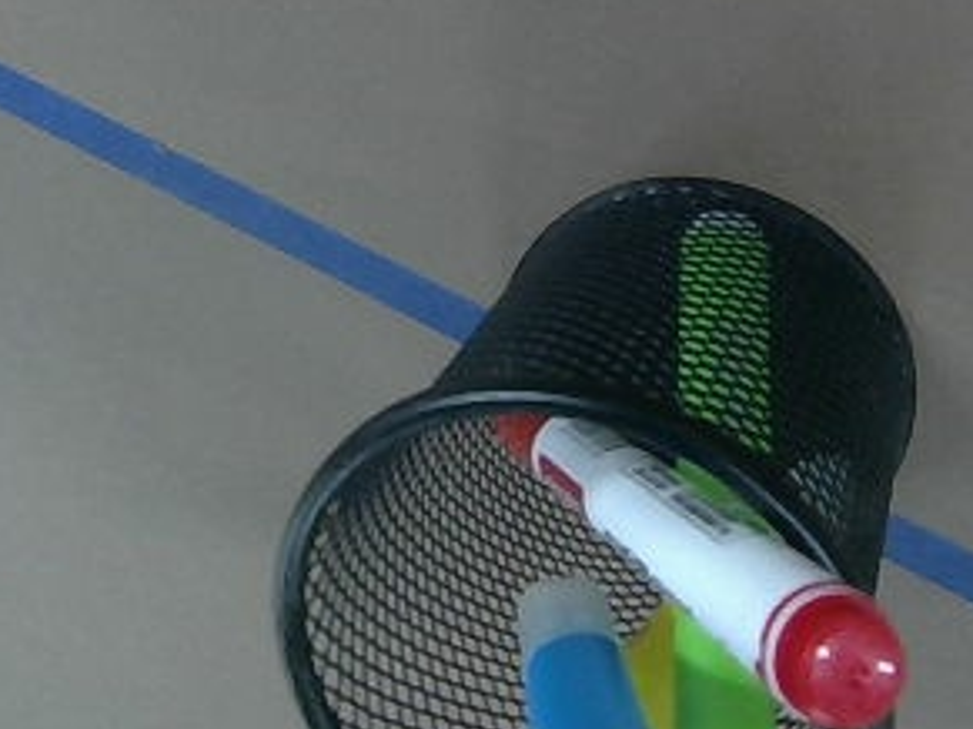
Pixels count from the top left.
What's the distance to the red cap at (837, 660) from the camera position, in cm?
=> Around 16.9 centimeters.
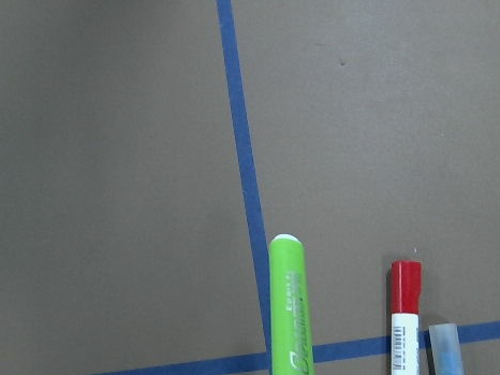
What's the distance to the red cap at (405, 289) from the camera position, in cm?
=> Around 28.7 centimeters.
